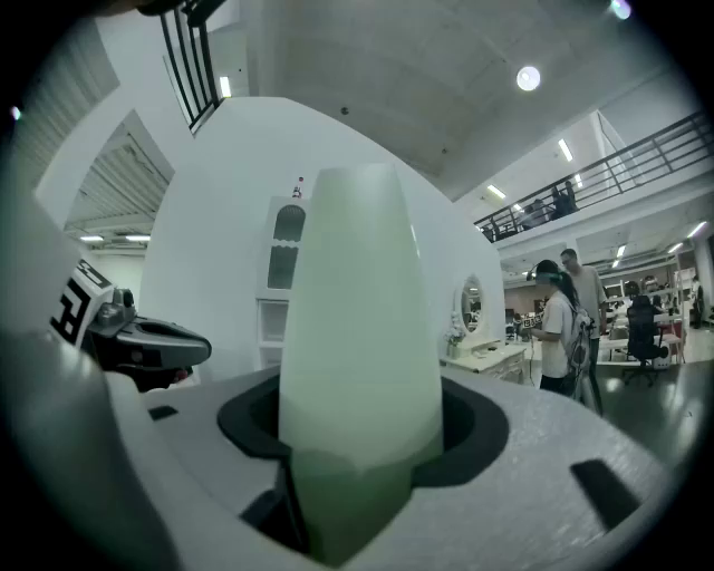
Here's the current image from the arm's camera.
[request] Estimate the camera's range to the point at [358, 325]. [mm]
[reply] I'd say 75 mm.
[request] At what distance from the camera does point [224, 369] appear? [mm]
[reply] Depth: 903 mm.
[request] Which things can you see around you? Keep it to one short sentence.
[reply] I can see a pale green tapered object, a white cabinet, a dressing table with an oval mirror, two people standing, an office chair and a railing.
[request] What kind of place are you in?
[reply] I'm in a large, high-ceilinged indoor space with white walls, an office area and an upper level.
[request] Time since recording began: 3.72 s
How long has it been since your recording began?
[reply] It has been 3.72 s since recording began.
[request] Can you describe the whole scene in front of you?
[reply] A pale green, tapered object stands up close in the middle of my wide-angle view, framed by the grey and black parts of a gripper. Behind it is a tall white wall with a white cabinet and a white dressing table with an oval mirror. On the right, two people stand near an open office area, with a railed upper level above them.
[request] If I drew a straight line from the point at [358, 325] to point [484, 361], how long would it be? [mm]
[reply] It comes to 1705 mm.
